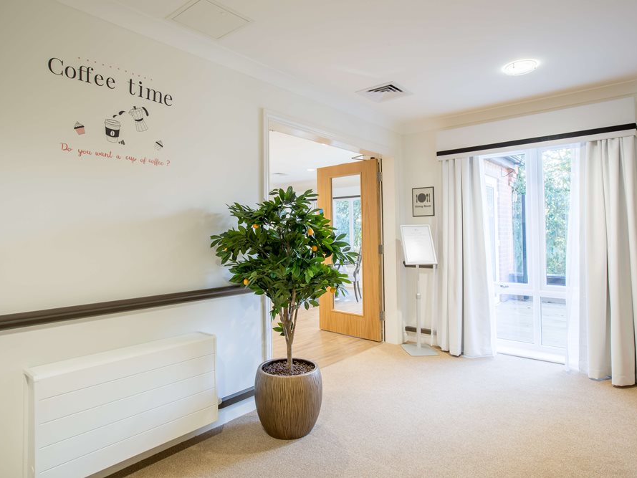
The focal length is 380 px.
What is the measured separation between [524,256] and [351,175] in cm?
211

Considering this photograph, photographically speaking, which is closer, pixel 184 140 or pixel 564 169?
pixel 184 140

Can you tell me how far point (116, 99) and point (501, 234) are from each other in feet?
12.5

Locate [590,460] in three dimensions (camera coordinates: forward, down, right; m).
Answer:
(2.09, 1.21, 1.48)

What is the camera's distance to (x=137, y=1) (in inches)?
77.7

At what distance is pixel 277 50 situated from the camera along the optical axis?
100.0 inches

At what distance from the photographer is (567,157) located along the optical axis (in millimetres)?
3789

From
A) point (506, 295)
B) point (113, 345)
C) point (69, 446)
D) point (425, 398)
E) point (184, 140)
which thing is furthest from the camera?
point (506, 295)

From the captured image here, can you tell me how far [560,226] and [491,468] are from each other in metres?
2.72

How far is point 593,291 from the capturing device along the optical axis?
3226mm

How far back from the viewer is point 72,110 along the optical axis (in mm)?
1869

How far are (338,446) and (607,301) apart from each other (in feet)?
8.47

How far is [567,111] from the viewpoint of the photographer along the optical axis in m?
3.39

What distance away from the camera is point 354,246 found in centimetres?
499

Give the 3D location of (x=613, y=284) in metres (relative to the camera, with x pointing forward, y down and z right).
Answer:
(3.12, 0.37, 2.41)

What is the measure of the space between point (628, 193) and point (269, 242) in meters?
2.92

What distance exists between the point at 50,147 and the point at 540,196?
164 inches

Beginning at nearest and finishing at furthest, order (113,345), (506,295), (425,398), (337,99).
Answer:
(113,345)
(425,398)
(337,99)
(506,295)

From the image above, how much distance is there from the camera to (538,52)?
2.63 meters

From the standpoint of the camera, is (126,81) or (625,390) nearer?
(126,81)

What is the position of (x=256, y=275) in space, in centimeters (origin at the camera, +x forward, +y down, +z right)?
(221, 21, -36)

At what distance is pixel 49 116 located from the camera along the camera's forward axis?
180 cm
